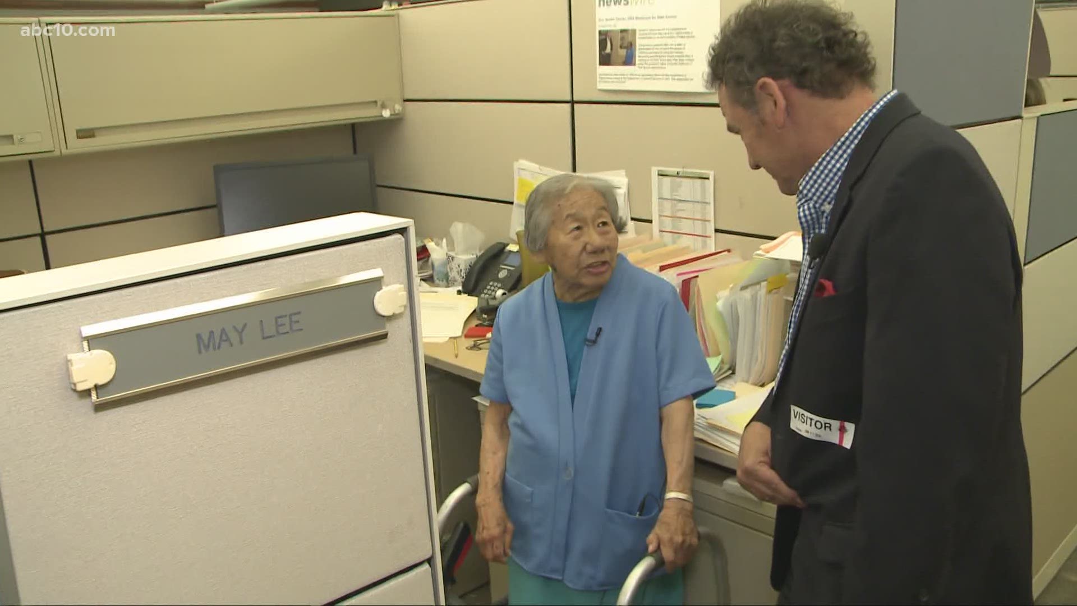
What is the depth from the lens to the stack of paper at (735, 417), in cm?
172.7
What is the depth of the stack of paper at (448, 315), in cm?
255.3
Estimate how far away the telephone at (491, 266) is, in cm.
272.1
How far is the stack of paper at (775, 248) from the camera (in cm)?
186.6
